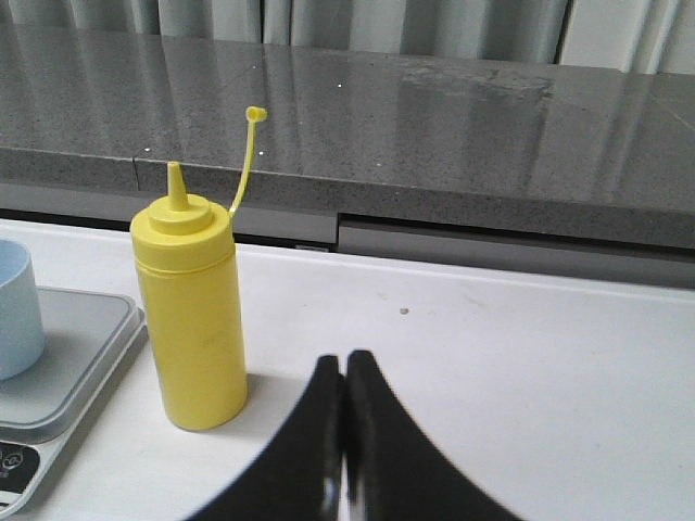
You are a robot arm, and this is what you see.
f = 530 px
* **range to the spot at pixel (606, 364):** 48 centimetres
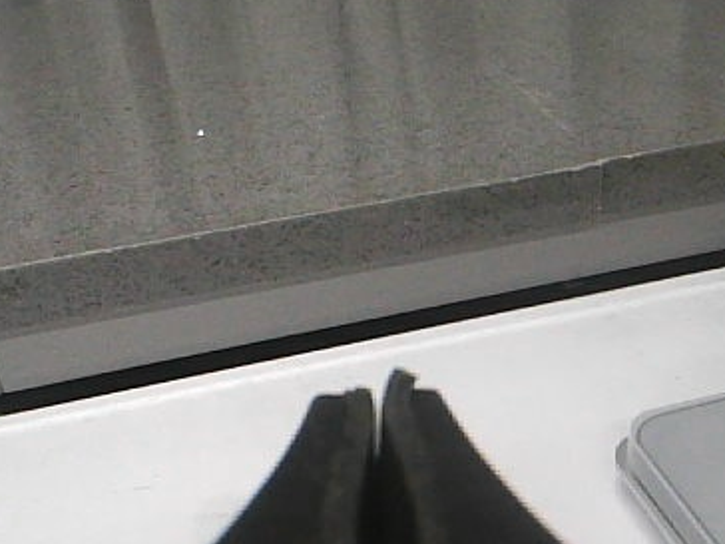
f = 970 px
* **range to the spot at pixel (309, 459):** 10 centimetres
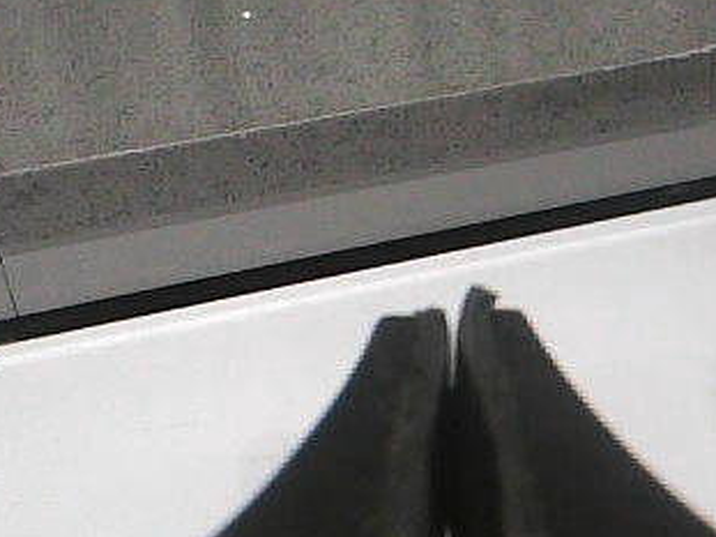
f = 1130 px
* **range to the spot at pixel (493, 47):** 60 centimetres
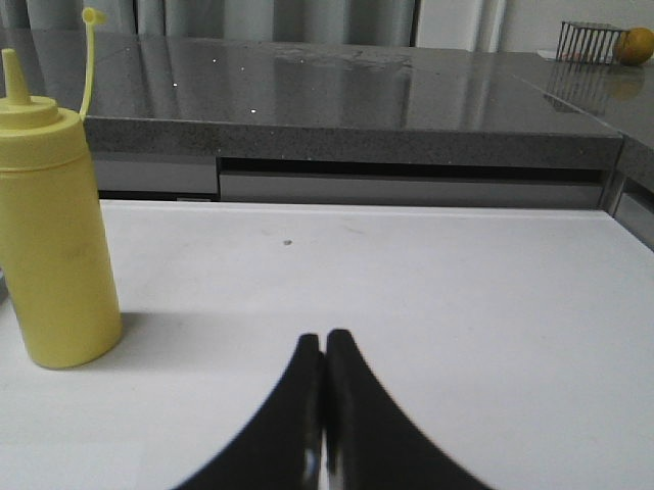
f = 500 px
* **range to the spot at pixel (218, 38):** 110 centimetres
